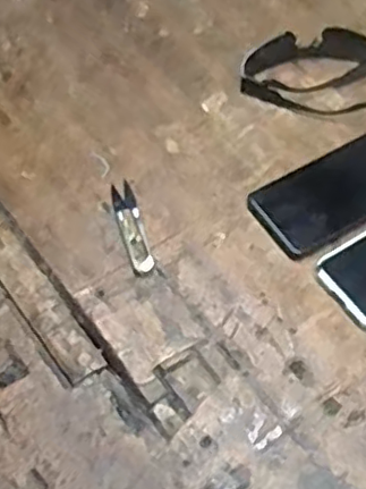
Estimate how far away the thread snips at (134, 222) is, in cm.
59.6
